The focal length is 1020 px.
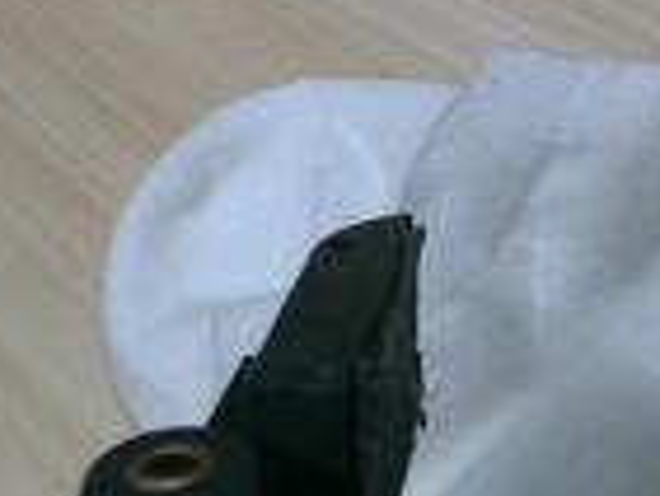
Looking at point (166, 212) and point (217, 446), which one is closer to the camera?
point (217, 446)

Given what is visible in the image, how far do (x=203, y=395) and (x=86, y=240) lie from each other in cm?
4.7

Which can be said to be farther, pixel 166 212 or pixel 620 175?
pixel 166 212

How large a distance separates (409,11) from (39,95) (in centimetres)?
7.4

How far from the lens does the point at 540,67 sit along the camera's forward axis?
125 millimetres

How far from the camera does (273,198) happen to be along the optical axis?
17.5cm

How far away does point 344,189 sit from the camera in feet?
0.562

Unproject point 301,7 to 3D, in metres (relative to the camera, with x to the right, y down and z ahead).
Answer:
(-0.005, -0.047, 0.202)

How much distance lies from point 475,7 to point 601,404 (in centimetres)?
10.3

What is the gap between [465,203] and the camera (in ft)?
0.393

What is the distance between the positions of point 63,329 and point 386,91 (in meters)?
0.067

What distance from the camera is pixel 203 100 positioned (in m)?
0.196

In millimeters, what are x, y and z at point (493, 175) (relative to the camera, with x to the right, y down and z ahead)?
(20, -9, 119)

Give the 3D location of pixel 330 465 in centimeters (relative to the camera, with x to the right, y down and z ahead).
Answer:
(0.0, 1.5, 7.2)

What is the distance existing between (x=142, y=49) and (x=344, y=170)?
0.191 ft

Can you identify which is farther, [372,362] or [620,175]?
[620,175]

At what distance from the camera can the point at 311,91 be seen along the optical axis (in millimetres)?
181

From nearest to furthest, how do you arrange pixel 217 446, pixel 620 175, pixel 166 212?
pixel 217 446
pixel 620 175
pixel 166 212

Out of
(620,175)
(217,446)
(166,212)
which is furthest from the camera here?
(166,212)

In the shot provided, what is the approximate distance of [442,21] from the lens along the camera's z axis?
190 mm

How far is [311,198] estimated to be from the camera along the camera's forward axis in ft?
0.568

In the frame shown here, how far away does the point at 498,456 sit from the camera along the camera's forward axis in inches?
4.26
